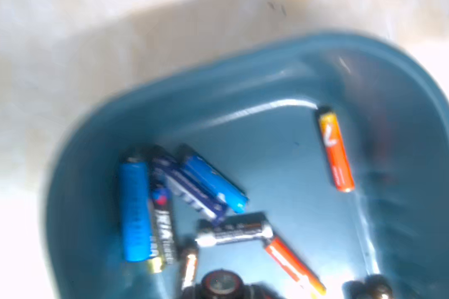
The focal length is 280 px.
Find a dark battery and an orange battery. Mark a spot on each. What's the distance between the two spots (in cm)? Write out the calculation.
Dark battery: at (232, 231), depth ≈ 16.6 cm
Orange battery: at (329, 124), depth ≈ 16.4 cm
Difference across the image ≈ 8.2 cm
Depth difference = 16.6 − 16.4 = 0.2 cm
Straight-line distance = √(difference across the image² + depth difference²) = √(8.2² + 0.2²) = 8.2 cm
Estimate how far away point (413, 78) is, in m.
0.108
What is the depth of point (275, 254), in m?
0.165
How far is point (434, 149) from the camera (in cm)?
12.0
